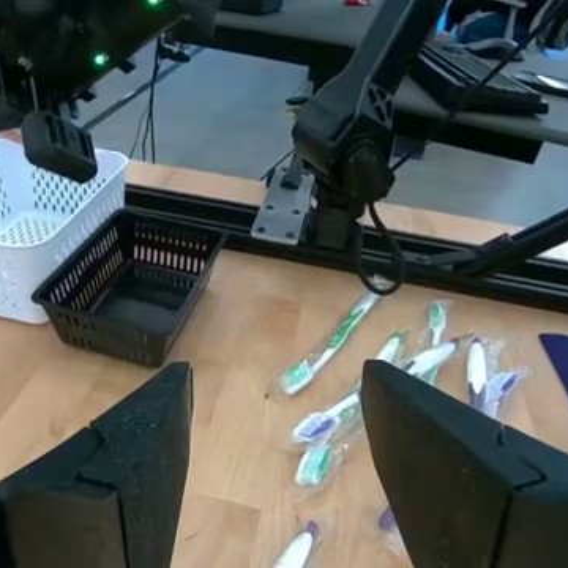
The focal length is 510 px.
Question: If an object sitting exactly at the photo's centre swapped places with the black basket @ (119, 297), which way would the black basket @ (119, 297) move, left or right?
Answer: right

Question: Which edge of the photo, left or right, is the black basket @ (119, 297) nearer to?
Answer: left

